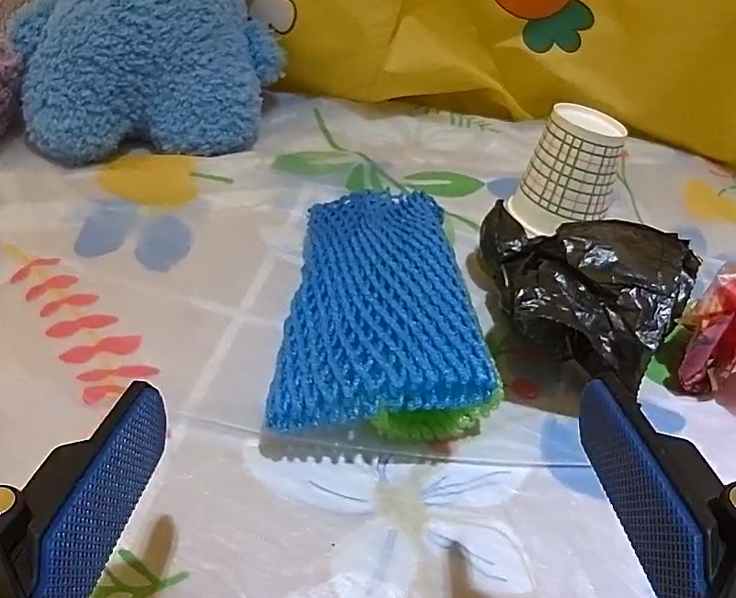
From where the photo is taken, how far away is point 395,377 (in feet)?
0.577

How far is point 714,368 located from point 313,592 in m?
0.212

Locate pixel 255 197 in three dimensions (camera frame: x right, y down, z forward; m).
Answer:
(-0.067, -0.059, 0.324)

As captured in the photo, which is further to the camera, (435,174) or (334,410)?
(435,174)

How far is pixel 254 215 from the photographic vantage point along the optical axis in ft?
1.021

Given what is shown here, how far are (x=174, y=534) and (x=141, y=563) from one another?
16 mm

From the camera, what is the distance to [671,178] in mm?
426

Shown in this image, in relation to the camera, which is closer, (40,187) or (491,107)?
(40,187)

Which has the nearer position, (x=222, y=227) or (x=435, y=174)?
(x=222, y=227)

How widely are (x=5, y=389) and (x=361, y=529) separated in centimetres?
14.7

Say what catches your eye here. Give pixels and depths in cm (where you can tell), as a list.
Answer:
- blue foam net (375,314)
- blue plush toy (145,46): 30.9 cm

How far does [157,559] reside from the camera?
15.6 centimetres

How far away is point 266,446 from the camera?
0.200 metres

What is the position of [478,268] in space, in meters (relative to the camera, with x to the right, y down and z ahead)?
(0.062, -0.017, 0.309)

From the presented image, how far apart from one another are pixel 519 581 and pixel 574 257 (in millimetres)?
138

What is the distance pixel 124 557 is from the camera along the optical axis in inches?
6.02

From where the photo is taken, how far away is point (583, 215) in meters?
0.335

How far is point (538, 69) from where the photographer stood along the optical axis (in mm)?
462
